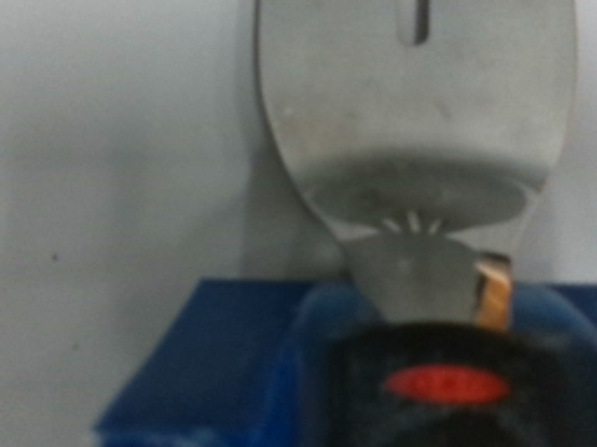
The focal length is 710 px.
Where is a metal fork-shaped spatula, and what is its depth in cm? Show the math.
Location: (420, 83)
Endpoints: (270, 117), (567, 117)
Apparent span = 567 - 270 = 297 px
Physical span: about 3.6 cm
Distance from the camera = focal length * physical span / apparent span = 710 * 3.6 / 297 = 8.6 cm
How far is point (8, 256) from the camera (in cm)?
9.7
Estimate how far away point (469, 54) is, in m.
0.089
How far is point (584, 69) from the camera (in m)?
0.098
